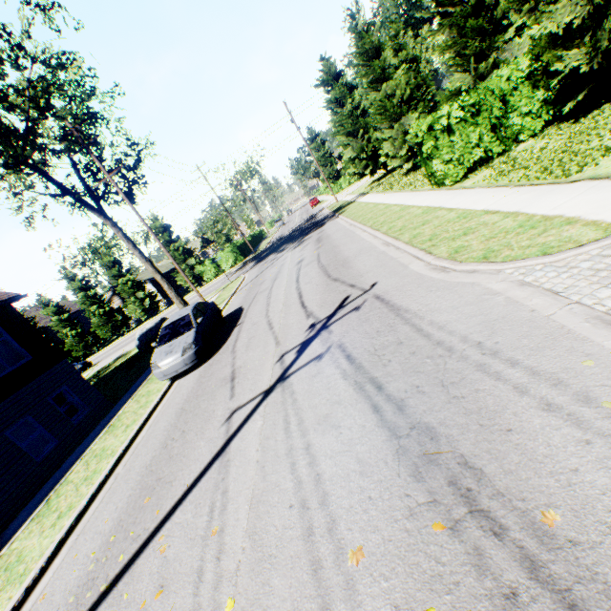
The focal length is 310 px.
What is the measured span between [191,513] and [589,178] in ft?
31.4

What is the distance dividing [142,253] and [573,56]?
23.2 m

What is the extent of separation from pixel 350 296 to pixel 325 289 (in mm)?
1888

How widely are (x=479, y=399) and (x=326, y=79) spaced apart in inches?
1304

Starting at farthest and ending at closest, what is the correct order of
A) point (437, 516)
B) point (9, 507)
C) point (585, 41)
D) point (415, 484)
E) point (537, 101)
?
point (537, 101), point (9, 507), point (585, 41), point (415, 484), point (437, 516)

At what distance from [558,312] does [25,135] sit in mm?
22956

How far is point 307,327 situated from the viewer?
26.4 ft

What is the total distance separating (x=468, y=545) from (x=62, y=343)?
56.6 m

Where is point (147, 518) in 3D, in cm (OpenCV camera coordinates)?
(-253, 342, 490)

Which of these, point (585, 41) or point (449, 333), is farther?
point (585, 41)

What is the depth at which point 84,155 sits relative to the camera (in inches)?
957

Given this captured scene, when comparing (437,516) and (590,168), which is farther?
(590,168)

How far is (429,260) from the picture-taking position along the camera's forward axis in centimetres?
723

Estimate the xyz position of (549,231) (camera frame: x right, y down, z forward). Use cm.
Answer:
(431, -131, 539)

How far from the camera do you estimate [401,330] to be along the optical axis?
5.45m

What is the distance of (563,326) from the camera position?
3.62 meters

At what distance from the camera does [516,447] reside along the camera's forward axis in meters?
2.78

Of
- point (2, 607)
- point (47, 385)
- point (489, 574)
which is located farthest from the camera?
point (47, 385)

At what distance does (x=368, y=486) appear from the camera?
3.25 metres

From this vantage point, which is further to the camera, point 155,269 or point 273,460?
point 155,269

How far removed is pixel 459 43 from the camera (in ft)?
52.3

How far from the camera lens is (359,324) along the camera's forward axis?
6613mm

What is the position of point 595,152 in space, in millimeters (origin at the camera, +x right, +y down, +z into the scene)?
(6898, -3648, 7273)
